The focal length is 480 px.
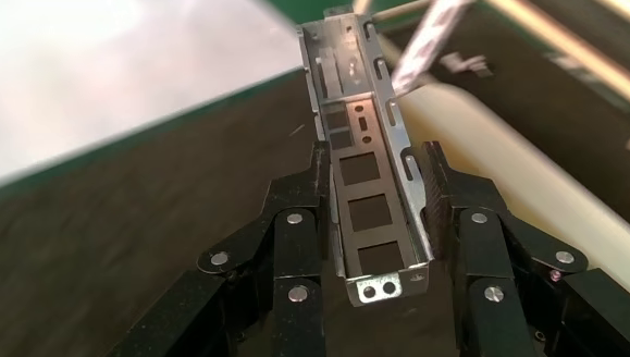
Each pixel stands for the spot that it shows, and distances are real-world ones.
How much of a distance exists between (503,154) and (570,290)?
1.581ft

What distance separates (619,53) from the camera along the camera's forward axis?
0.838m

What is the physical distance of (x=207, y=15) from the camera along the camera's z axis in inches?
25.26

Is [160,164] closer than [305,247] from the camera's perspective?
No

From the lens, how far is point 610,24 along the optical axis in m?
0.861

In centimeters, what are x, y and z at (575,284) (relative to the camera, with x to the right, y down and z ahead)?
(5.3, 2.2, 9.4)

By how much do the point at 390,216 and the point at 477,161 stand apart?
0.406 metres

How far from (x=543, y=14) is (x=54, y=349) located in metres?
0.937

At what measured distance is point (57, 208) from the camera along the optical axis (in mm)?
303

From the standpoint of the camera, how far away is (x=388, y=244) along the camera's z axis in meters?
0.153

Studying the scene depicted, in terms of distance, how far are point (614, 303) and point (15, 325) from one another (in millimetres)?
275

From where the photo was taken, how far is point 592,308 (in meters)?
0.088

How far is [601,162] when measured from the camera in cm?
128.8

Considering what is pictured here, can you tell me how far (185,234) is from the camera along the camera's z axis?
0.313 metres

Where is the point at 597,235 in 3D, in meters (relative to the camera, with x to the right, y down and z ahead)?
(0.311, 0.063, 0.500)

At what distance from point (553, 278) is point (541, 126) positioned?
137.2cm

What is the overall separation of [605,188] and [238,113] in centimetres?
118.8

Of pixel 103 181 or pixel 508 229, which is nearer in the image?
pixel 508 229

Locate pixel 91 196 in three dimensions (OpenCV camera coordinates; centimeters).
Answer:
(-14.2, 1.1, 31.4)

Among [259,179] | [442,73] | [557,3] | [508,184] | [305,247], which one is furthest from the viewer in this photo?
[442,73]

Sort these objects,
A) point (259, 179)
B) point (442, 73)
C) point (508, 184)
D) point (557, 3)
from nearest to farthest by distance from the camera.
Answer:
point (259, 179), point (508, 184), point (557, 3), point (442, 73)

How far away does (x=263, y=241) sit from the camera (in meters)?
0.117

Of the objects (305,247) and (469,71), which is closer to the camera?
(305,247)
